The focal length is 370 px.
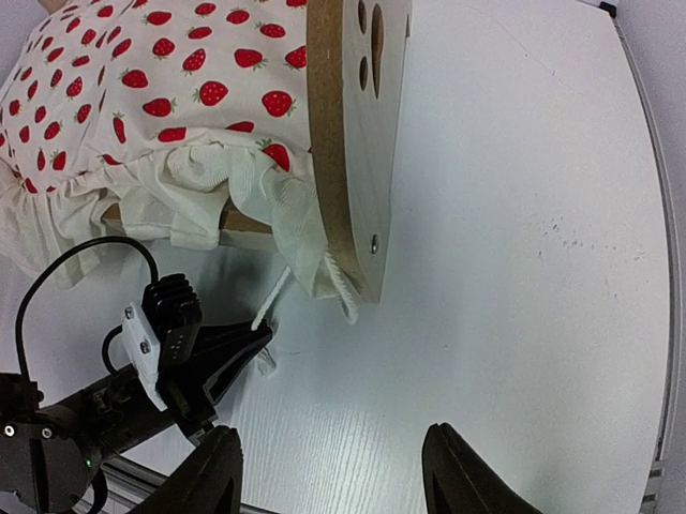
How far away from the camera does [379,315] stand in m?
0.31

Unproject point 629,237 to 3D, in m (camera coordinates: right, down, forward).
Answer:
(0.307, -0.022, 0.299)

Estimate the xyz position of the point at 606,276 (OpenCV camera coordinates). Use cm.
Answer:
(26.4, 1.9, 29.3)

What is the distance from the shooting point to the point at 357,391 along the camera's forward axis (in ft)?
0.96

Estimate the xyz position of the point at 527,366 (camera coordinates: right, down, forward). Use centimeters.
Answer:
(16.8, 9.5, 28.2)

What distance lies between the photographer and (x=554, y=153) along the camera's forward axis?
0.33 metres

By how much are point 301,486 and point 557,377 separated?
0.24 m

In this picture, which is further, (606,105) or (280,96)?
(606,105)

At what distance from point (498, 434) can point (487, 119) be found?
0.31 m

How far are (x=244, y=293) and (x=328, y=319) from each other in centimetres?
7.9

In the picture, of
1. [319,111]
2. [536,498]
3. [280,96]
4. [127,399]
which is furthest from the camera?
[536,498]

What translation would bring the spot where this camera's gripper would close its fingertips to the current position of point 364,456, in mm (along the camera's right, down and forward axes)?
(25, 114, 184)

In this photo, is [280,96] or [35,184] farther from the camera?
[35,184]

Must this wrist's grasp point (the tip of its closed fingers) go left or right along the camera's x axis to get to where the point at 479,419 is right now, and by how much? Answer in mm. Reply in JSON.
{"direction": "right", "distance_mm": 123}

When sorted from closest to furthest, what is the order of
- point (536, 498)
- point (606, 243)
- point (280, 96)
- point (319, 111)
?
point (319, 111)
point (280, 96)
point (536, 498)
point (606, 243)

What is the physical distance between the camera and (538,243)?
12.15 inches

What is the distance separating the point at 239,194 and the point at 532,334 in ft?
0.87

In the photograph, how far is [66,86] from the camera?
0.691 feet

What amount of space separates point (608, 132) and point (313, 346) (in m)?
0.40

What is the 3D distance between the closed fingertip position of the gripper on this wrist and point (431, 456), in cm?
2.8

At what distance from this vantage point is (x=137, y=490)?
275 millimetres

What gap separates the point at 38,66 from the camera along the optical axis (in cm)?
22.3

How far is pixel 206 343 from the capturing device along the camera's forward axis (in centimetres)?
25.6

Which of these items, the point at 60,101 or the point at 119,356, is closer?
the point at 60,101

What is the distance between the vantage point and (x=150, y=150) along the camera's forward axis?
0.593 ft

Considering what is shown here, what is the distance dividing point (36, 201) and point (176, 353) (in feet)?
0.65

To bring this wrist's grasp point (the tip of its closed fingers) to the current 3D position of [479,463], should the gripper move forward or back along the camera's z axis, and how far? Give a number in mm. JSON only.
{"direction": "back", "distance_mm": 23}
